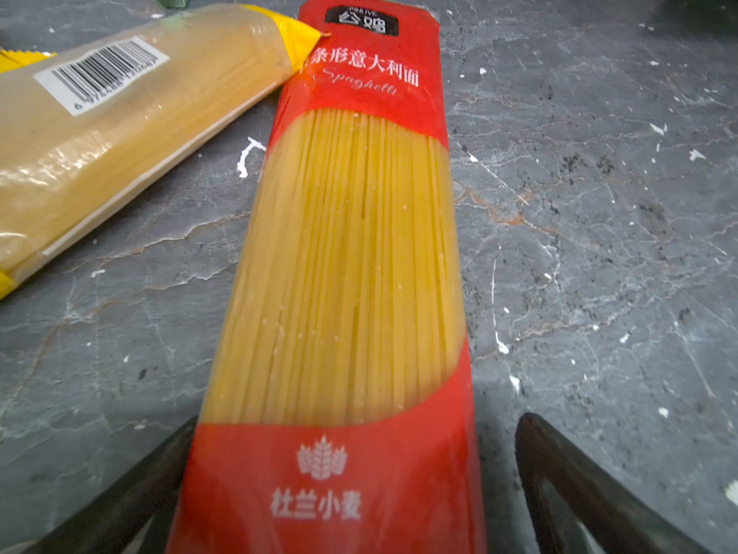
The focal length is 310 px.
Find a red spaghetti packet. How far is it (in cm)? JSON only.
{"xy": [375, 487], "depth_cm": 7.2}
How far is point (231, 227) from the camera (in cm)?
13.4
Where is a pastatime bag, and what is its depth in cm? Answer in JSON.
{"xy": [335, 456], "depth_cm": 7.3}
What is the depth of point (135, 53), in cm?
11.4
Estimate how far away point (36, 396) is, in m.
0.10
